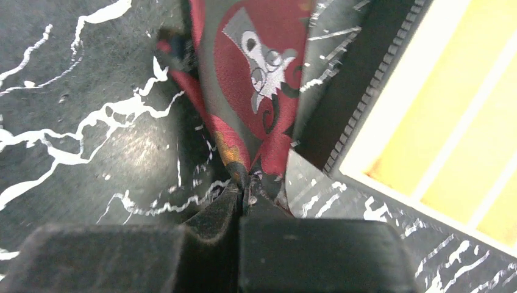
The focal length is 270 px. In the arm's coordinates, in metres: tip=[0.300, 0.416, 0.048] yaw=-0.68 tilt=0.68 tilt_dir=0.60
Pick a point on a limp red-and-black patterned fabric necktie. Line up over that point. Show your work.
Limp red-and-black patterned fabric necktie: at (234, 61)
Where the gripper would land: (237, 166)
Offset right in the image ≈ -0.002 m
Offset up in the image ≈ 0.066 m
Image right, in the arm's axes = (cos(yaw), sin(yaw)) = (cos(-0.68), sin(-0.68)) = (0.778, -0.629)
Image up, in the arm's axes = (-sin(yaw), cos(yaw)) = (0.629, 0.778)
Move = offset right × image right + offset up × image up = -0.002 × (0.778, -0.629) + 0.066 × (0.629, 0.778) = (0.040, 0.053) m
Goal = tip + move = (0.300, 0.416) + (0.040, 0.053) = (0.340, 0.469) m
Length of the move = √(0.040² + 0.053²) = 0.066 m
Lined up already (within 0.02 m)? 0.066 ≥ 0.02, so no
